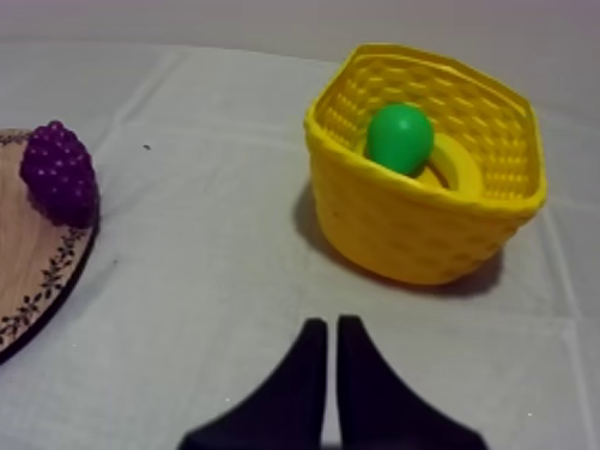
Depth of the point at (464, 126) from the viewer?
43.8 centimeters
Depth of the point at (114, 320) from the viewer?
29.9 centimeters
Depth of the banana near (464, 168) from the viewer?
41.3 centimeters
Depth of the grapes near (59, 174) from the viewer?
32.3 centimeters
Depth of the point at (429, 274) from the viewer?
32.7 centimeters
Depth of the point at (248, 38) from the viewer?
59.9 centimeters
